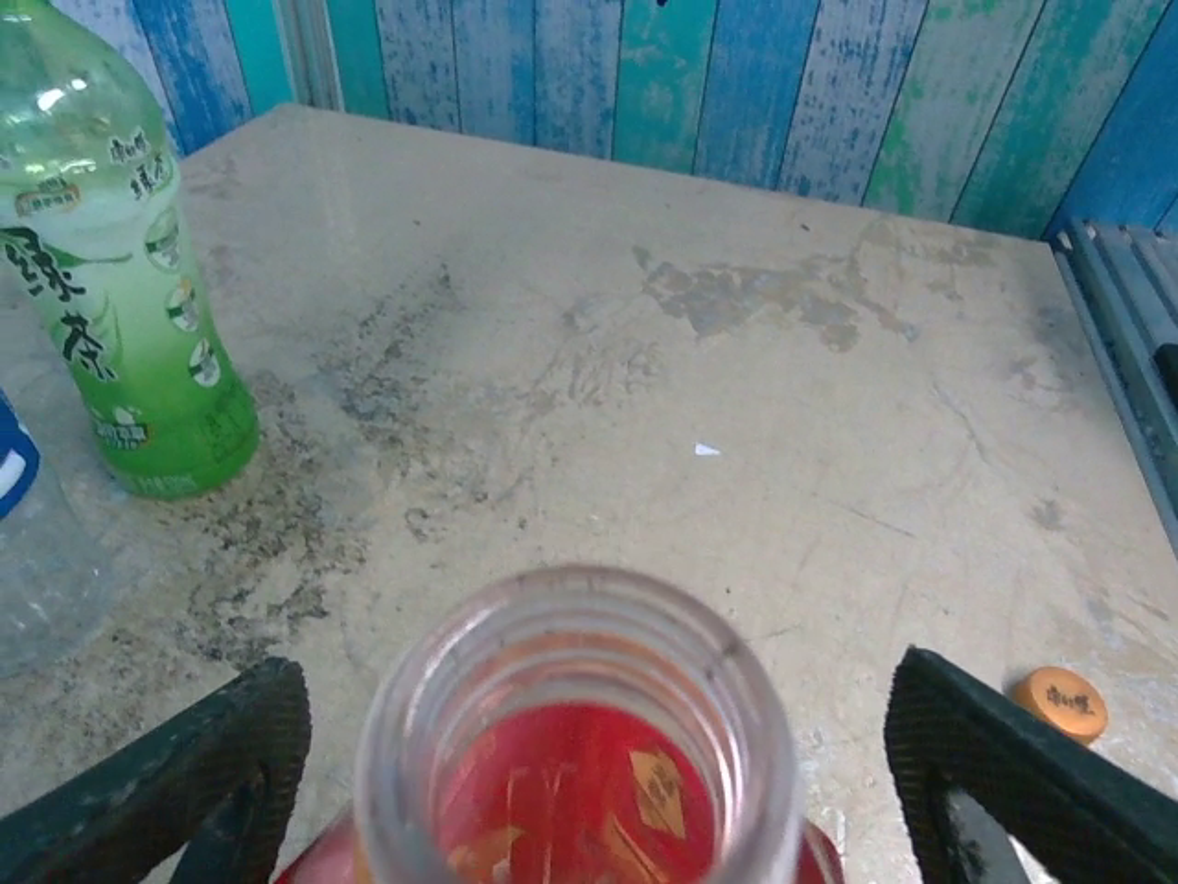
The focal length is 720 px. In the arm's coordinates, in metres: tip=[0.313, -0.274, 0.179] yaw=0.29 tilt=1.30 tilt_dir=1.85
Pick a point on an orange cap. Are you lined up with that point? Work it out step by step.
Orange cap: at (1059, 700)
Spot straight below the gripper: below the picture
Gap right in the picture ≈ 0.185 m
Gap up in the picture ≈ 0.087 m
Picture right, in the arm's axes = (cos(yaw), sin(yaw)) = (cos(0.29), sin(0.29)) = (0.958, 0.286)
Picture up, in the arm's axes = (-sin(yaw), cos(yaw)) = (-0.286, 0.958)
Move = gap right * picture right + gap up * picture up = 0.185 * (0.958, 0.286) + 0.087 * (-0.286, 0.958) = (0.152, 0.136) m
Goal = tip + move = (0.313, -0.274) + (0.152, 0.136) = (0.465, -0.138) m
Length of the move = sqrt(0.152^2 + 0.136^2) = 0.204 m
Lined up (within 0.02 m)? 0.204 >= 0.02, so no
